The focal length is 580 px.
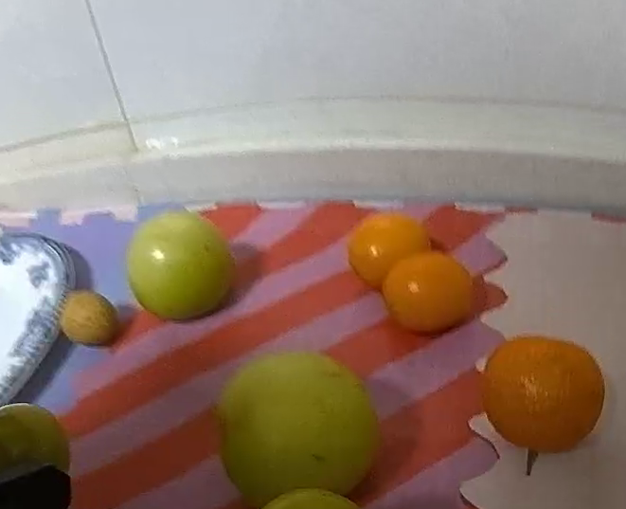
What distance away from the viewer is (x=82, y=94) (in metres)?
0.329

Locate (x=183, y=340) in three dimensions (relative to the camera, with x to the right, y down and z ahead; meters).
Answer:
(-0.057, 0.037, 0.252)

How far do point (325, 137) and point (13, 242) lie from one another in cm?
21.2

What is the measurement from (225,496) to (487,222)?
0.576ft

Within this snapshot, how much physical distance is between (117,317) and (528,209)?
0.203 meters

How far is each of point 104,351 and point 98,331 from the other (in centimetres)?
1.1

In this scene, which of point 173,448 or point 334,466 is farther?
point 173,448

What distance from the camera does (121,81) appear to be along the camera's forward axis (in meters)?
0.317

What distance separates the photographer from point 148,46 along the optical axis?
0.301 meters

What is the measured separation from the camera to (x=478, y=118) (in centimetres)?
27.5

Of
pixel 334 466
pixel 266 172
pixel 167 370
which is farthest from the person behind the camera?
pixel 266 172

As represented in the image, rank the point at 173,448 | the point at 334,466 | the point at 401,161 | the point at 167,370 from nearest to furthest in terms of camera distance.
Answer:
the point at 334,466 < the point at 173,448 < the point at 167,370 < the point at 401,161

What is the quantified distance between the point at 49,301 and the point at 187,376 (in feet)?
0.329

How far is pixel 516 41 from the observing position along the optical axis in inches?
9.77

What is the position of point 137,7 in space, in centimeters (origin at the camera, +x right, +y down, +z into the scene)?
(-9.2, -13.8, 28.6)

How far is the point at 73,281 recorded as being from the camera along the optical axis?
0.295 m

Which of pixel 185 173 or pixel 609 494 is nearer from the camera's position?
pixel 609 494

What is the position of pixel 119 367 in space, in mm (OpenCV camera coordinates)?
(-86, 48, 246)

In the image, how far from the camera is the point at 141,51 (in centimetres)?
30.3

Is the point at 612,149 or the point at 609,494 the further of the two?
the point at 612,149

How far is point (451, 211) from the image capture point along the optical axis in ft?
0.928

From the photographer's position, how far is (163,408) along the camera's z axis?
0.725 ft

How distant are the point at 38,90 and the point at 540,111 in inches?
11.43
